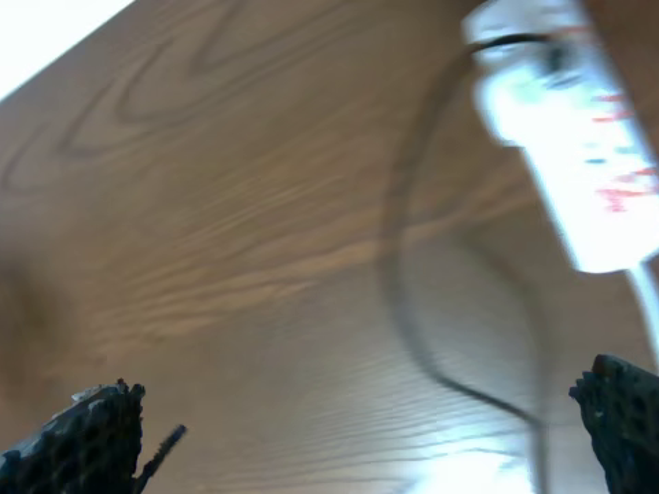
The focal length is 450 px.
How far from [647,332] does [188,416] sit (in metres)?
0.409

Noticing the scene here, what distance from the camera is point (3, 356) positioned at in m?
0.561

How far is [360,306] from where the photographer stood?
1.250 feet

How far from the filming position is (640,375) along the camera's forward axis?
0.258 feet

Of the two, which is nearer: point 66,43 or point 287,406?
point 287,406

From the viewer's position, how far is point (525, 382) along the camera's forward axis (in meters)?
0.332

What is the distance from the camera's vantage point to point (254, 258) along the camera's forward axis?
16.56 inches

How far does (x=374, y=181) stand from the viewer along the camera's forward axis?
37.5cm

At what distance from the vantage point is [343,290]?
38.7 centimetres

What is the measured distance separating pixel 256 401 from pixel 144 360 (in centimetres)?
13.7

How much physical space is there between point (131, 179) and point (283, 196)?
0.184 m

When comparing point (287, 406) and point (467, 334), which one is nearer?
point (467, 334)

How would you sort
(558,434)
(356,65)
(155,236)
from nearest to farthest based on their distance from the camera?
(558,434) < (356,65) < (155,236)

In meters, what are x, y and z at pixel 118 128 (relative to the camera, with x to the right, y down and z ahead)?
(-0.226, -0.128, 0.483)

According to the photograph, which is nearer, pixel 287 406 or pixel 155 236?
pixel 287 406

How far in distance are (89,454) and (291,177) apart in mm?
340

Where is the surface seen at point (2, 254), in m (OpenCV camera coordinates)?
(-0.404, 0.009, 0.560)

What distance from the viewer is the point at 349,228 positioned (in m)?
0.384

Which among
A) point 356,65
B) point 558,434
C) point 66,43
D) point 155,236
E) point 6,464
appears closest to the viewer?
point 6,464

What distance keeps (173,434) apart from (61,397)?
0.541 ft

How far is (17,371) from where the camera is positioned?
551 millimetres

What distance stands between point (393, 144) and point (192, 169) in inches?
8.04

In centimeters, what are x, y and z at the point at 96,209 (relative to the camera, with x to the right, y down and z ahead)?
(-25.6, -4.2, 49.7)
